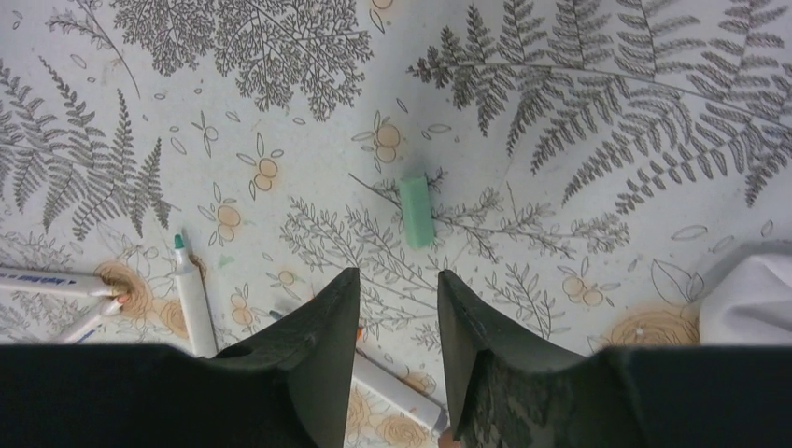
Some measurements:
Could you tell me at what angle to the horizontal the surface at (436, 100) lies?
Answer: around 0°
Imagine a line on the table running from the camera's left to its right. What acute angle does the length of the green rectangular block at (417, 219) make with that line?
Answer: around 82°
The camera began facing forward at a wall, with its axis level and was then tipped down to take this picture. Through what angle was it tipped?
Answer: around 65°
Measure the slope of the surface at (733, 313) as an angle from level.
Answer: around 22°
